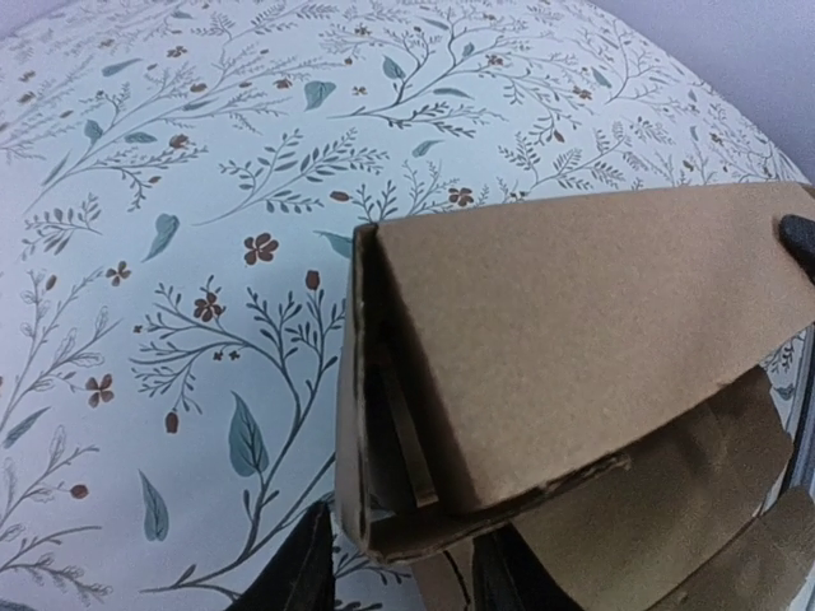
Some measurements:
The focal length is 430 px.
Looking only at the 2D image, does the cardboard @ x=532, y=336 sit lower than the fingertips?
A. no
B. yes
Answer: A.
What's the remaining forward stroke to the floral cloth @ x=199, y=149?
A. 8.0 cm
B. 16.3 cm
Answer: B.
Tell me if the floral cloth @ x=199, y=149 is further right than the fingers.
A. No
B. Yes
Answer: A.
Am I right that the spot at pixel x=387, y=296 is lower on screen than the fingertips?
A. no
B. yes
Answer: A.
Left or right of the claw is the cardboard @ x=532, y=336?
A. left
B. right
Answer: B.
